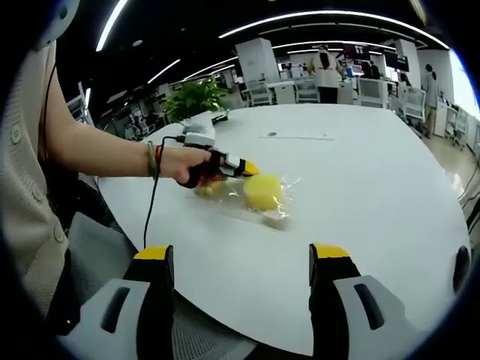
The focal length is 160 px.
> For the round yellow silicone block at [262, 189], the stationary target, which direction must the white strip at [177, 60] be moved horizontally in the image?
right
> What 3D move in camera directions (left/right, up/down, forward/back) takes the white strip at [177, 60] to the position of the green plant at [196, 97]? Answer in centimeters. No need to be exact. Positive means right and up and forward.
(+202, -372, -340)
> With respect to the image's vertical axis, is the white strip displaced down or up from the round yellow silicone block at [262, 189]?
up
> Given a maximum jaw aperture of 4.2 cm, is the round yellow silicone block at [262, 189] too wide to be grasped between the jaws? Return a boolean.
true
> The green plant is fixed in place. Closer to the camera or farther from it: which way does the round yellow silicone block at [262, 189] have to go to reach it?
farther
